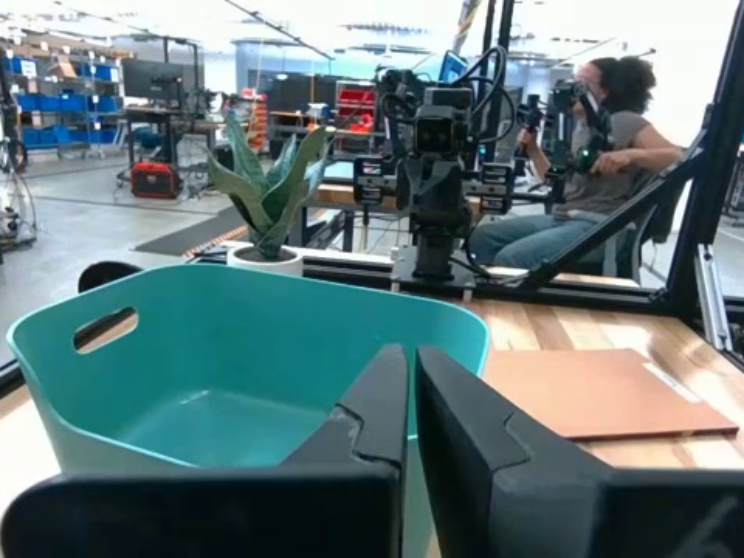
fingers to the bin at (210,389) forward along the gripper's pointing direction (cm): 30.3
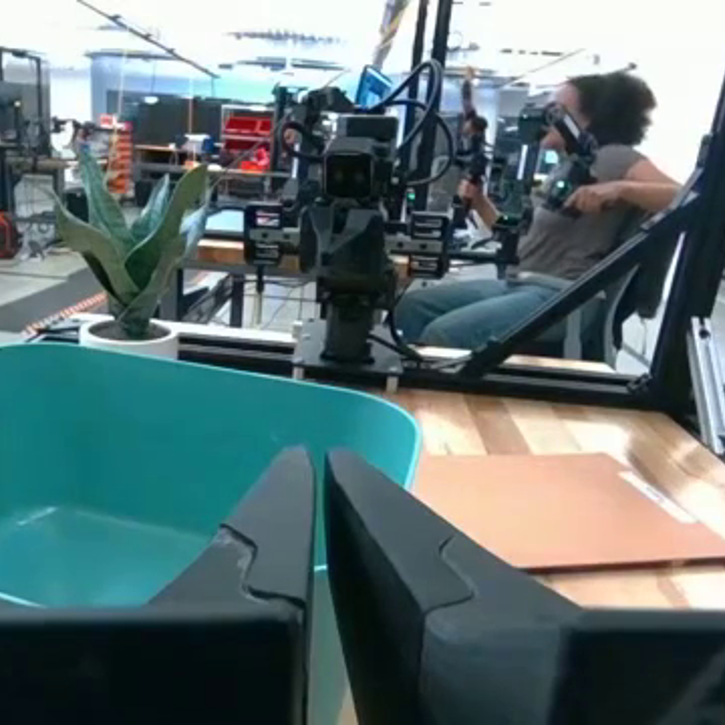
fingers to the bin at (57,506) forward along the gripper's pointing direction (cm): 30.3
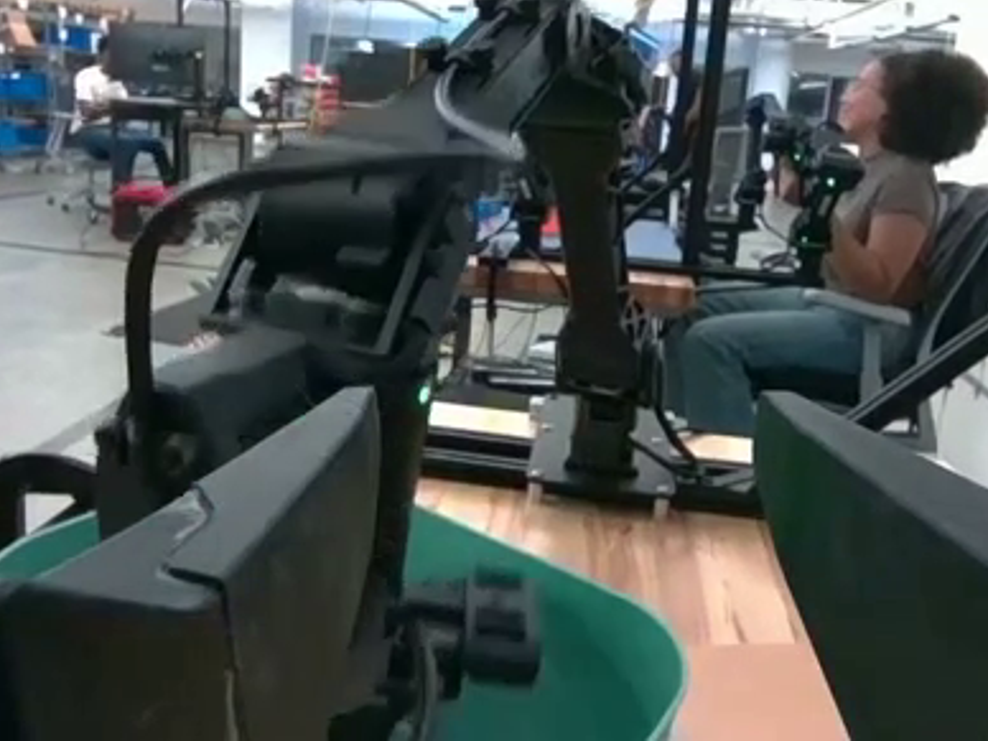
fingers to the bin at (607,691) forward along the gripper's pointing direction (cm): 17.8
